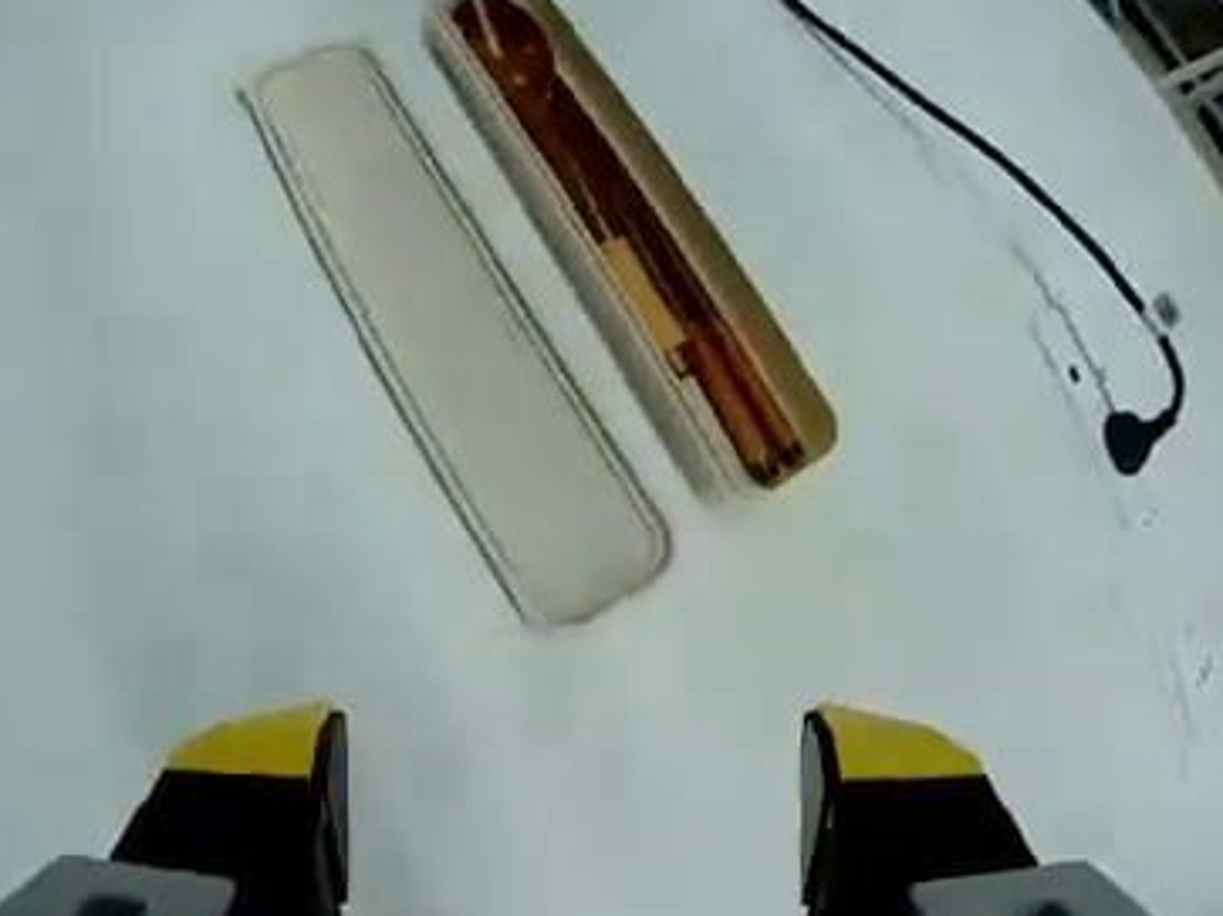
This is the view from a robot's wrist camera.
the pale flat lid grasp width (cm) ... 6
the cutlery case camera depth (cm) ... 25
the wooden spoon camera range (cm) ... 26
